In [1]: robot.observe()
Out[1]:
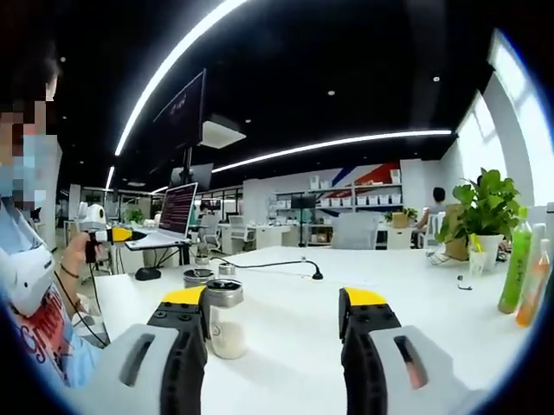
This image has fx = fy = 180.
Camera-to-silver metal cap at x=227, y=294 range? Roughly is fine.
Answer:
0.2 meters
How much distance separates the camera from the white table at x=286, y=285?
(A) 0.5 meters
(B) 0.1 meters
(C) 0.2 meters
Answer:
(A)
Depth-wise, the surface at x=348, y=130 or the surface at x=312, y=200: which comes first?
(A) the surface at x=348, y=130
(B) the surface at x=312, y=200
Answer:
(A)
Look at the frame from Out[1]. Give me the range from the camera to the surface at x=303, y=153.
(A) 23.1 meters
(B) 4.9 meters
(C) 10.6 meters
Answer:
(B)
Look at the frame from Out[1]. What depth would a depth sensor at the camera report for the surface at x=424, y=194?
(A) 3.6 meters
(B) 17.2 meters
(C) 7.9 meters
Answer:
(A)
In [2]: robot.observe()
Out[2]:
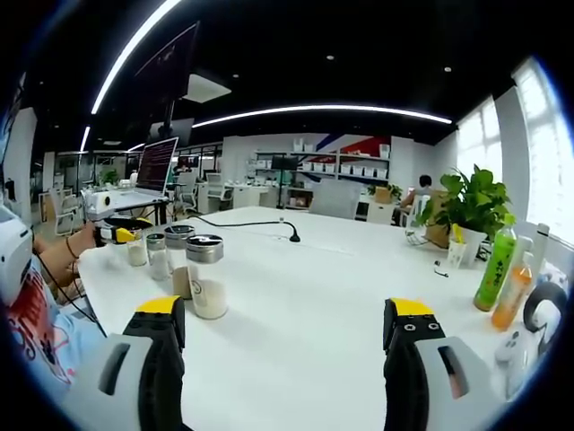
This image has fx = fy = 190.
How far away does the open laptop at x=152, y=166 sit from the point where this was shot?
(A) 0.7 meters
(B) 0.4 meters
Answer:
(A)
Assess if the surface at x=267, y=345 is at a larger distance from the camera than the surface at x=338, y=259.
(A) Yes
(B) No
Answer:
(B)
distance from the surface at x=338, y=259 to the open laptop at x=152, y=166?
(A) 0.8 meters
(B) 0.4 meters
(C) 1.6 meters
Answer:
(A)
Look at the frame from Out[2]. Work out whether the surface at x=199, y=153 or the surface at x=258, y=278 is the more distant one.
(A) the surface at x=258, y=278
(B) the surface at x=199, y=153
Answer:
(B)
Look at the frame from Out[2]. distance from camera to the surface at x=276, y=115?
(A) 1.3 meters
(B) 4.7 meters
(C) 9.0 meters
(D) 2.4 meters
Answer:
(B)
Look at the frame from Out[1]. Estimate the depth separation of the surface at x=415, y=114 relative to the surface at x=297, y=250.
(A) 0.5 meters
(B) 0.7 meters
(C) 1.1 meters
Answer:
(C)
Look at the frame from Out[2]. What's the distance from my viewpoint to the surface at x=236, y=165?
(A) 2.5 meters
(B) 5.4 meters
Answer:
(B)
